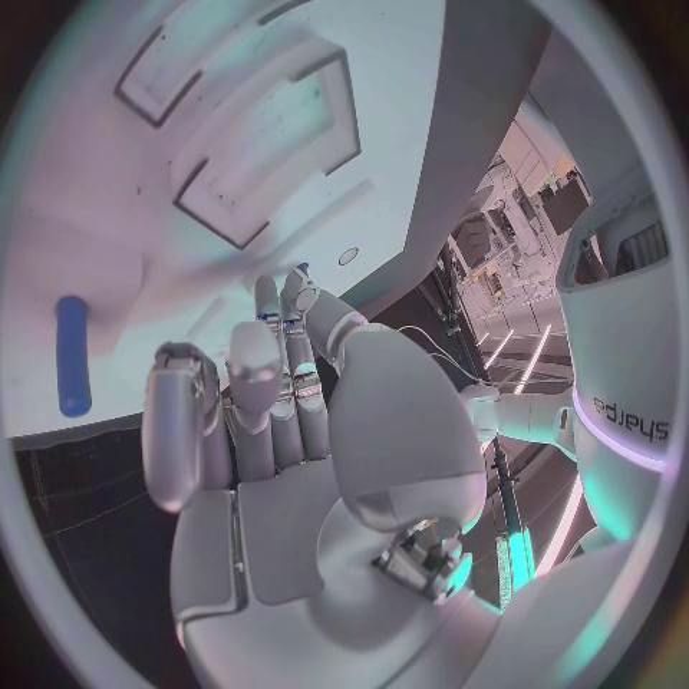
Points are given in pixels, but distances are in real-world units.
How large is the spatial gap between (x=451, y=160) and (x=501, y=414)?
0.471 m

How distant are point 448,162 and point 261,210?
176 millimetres

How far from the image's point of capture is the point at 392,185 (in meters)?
0.131

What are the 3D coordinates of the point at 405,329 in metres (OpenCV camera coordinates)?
(0.260, -0.042, 0.720)

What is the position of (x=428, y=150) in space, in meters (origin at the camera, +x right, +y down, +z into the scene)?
(0.070, -0.119, 0.111)

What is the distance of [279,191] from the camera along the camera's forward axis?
6.9 cm

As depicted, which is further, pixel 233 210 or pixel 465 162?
pixel 465 162

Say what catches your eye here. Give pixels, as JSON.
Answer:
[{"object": "blue peg", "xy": [72, 355]}]

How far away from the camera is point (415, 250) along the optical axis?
1.017ft

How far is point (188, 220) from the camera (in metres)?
0.067

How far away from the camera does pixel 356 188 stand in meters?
0.116

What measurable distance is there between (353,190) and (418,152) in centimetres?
5.8

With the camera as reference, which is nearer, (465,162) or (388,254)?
(465,162)

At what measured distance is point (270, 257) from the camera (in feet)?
0.413

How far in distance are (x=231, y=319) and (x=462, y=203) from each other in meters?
0.333

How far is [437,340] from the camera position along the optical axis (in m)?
0.696

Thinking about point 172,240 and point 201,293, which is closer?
point 172,240

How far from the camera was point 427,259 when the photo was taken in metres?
0.406
